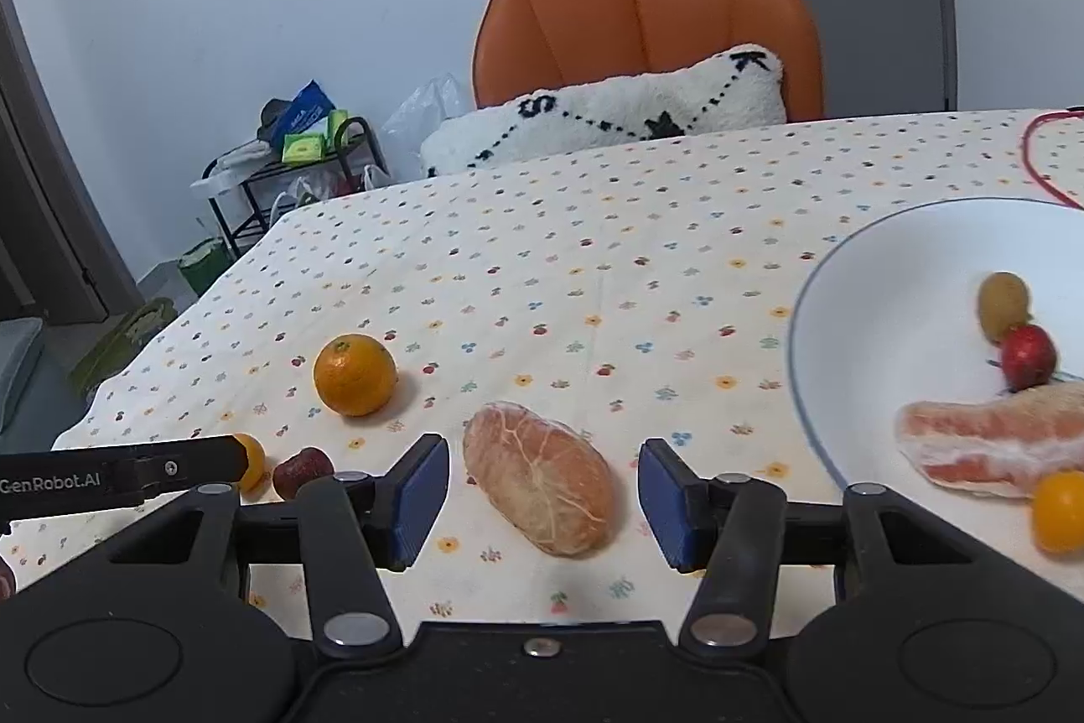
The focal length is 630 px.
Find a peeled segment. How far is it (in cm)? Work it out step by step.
Pixel: (540, 474)
Opposite edges: (505, 516), (580, 435)
Apparent span = sqrt((580 - 505)^2 + (516 - 435)^2) = 110 px
Real span ≈ 3.8 cm
Distance from the camera = focal length * real span / apparent span = 630 * 3.8 / 110 = 21.8 cm
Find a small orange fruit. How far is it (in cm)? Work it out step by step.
Pixel: (354, 368)
Opposite edges: (355, 334), (355, 416)
Apparent span = 416 - 334 = 82 px
Real span ≈ 3.8 cm
Distance from the camera = focal length * real span / apparent span = 630 * 3.8 / 82 = 29.2 cm
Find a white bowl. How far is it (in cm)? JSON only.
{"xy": [884, 330], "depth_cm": 22.1}
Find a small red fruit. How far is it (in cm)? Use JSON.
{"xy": [1029, 356], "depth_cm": 17.3}
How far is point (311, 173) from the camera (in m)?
1.91
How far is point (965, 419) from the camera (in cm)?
16.5
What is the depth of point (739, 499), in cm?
8.9
